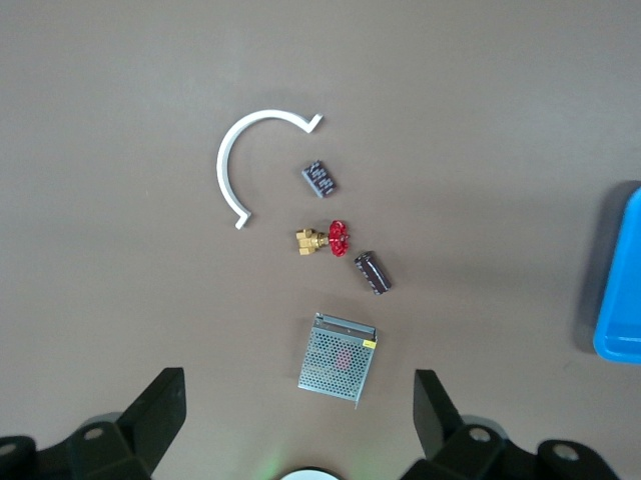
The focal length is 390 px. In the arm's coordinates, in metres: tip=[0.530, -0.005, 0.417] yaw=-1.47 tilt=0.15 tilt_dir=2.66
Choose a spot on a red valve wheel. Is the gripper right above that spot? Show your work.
Red valve wheel: pixel (339, 245)
Spot straight below the gripper: (339, 229)
Error right in the picture ≈ -0.001 m
Error up in the picture ≈ -0.022 m
Picture right, in the arm's axes = (cos(yaw), sin(yaw)) = (cos(-1.47), sin(-1.47)) = (0.101, -0.995)
Picture up, in the arm's axes = (-sin(yaw), cos(yaw)) = (0.995, 0.101)
Move = error right × picture right + error up × picture up = -0.001 × (0.101, -0.995) + (-0.022) × (0.995, 0.101) = (-0.022, -0.001) m
Target = tip + move = (0.530, -0.005) + (-0.022, -0.001) = (0.508, -0.006) m
Length of the move = √((-0.022)² + (-0.001)²) = 0.022 m
Lined up (within 0.02 m)? 0.022 ≥ 0.02, so no
